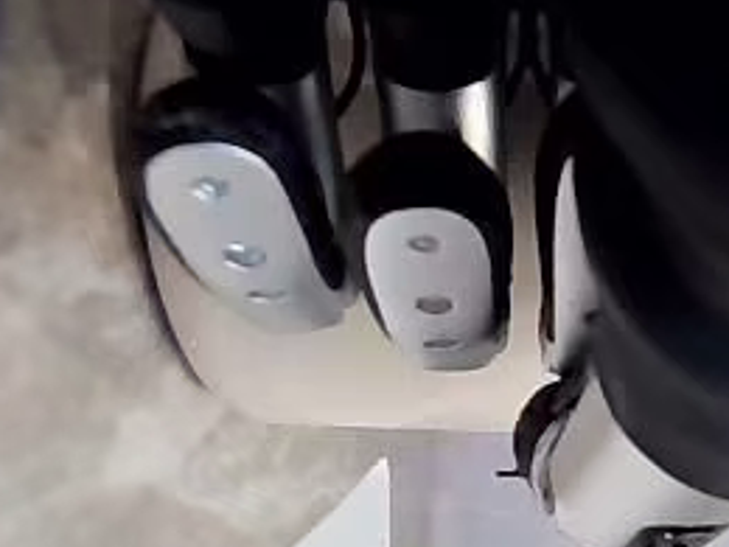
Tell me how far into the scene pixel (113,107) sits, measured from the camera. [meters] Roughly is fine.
approximately 0.11 meters
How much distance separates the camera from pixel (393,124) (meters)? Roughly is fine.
approximately 0.11 meters
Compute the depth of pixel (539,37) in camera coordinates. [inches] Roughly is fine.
approximately 4 inches
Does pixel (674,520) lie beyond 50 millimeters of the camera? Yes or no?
yes
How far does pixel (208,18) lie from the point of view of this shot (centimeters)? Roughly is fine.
approximately 10 centimeters
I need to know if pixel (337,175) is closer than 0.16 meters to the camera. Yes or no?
yes
